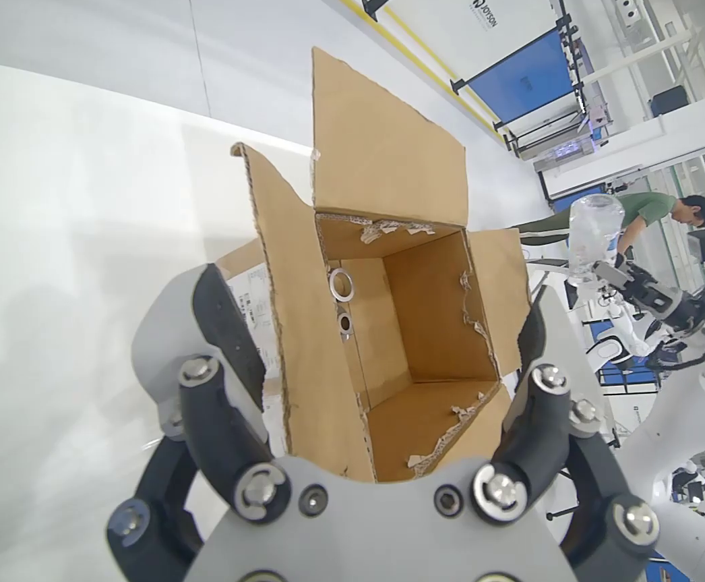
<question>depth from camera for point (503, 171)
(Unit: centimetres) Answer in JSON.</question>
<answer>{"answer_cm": 362.5}</answer>
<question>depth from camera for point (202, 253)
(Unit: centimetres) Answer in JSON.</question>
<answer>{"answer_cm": 35.3}</answer>
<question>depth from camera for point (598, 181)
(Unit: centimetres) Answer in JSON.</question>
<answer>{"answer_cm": 445.9}</answer>
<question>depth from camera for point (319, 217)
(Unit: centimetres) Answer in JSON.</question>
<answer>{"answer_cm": 26.6}</answer>
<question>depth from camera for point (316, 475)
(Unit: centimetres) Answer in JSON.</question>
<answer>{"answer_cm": 6.5}</answer>
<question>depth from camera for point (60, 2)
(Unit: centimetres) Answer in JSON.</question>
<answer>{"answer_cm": 78.3}</answer>
